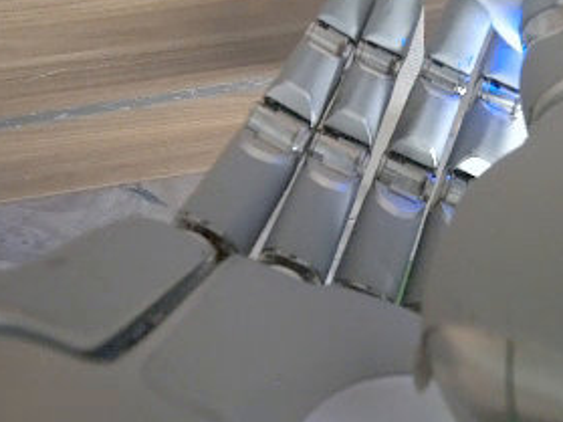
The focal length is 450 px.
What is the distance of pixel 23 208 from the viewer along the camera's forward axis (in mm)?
716

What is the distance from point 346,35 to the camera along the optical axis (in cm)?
11.9

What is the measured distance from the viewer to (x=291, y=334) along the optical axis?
0.066m

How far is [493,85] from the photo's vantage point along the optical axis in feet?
0.376

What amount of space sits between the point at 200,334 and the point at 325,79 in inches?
2.74

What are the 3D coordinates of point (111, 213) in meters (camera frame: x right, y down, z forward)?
(-0.222, 0.000, 0.693)

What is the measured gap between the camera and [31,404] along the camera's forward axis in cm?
5.8

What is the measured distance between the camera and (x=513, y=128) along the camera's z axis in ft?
0.363

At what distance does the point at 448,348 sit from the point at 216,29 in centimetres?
30.2

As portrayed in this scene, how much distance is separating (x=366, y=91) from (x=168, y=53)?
0.868ft

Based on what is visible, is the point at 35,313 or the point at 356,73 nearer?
the point at 35,313

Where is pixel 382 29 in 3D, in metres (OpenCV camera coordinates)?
(0.028, -0.047, 0.119)

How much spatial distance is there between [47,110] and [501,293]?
1.449ft

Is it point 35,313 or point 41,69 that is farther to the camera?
point 41,69

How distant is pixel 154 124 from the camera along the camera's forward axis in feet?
1.572

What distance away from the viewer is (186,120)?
0.475m

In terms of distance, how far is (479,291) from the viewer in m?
0.051

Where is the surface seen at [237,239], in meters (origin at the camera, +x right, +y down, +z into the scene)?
(-0.008, 0.005, 0.094)

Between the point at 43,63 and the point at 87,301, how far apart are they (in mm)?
330

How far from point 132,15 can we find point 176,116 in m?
0.166

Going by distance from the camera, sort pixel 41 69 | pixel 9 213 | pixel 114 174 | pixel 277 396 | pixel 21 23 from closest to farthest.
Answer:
pixel 277 396 < pixel 21 23 < pixel 41 69 < pixel 114 174 < pixel 9 213

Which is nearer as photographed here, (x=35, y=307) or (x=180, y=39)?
(x=35, y=307)

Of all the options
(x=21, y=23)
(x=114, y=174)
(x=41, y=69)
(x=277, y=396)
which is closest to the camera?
(x=277, y=396)
